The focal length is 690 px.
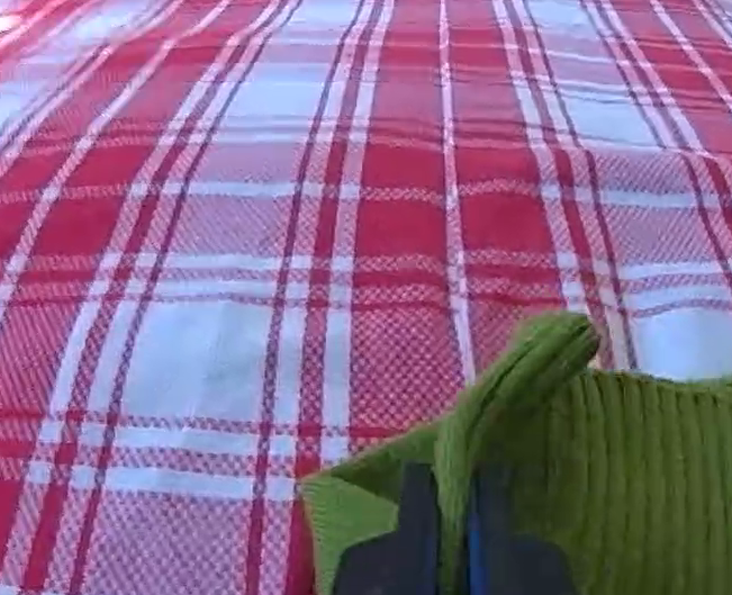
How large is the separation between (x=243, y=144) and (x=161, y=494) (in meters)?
0.16

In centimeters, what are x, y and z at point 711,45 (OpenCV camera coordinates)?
(22.8, -17.2, 39.8)

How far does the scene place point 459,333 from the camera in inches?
8.20

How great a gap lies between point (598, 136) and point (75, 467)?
25.3 cm

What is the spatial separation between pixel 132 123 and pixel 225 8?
0.591ft

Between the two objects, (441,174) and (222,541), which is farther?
(441,174)

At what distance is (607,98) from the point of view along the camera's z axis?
1.084ft

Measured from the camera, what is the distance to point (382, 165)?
0.27 meters

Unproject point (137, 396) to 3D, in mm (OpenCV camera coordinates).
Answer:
(-67, 28, 190)

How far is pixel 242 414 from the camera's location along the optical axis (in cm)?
18.6

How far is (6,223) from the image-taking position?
9.97 inches

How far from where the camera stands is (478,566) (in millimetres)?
87

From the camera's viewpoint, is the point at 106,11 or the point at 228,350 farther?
the point at 106,11

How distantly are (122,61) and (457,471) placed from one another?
343 millimetres

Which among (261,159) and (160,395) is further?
(261,159)

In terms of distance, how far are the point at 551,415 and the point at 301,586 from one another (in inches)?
2.76

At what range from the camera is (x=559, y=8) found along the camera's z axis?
0.44m

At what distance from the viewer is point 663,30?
1.361 ft

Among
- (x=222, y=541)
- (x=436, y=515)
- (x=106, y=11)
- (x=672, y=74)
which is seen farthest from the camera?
(x=106, y=11)

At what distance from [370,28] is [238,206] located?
201 mm

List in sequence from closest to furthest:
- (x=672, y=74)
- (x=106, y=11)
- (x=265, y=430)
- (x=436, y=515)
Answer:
(x=436, y=515) → (x=265, y=430) → (x=672, y=74) → (x=106, y=11)

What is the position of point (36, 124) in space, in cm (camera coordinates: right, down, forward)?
(-16.9, -8.7, 31.3)

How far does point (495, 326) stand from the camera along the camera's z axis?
0.689ft
